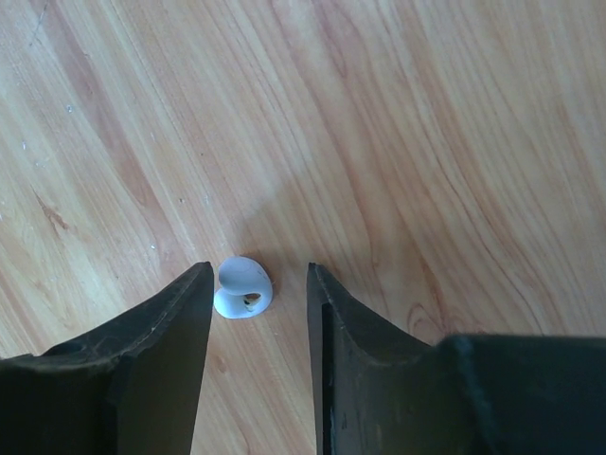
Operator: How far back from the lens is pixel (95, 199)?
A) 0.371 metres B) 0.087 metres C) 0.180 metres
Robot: C) 0.180 metres
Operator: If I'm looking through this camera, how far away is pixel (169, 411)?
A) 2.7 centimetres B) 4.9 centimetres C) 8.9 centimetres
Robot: C) 8.9 centimetres
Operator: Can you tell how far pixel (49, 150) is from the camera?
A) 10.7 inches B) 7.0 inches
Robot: B) 7.0 inches
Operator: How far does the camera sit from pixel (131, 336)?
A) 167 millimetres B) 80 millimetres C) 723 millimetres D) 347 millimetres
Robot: B) 80 millimetres
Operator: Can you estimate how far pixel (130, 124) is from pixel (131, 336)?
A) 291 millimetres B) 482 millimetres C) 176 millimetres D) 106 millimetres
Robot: D) 106 millimetres
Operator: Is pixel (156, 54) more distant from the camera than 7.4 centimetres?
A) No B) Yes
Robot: B) Yes
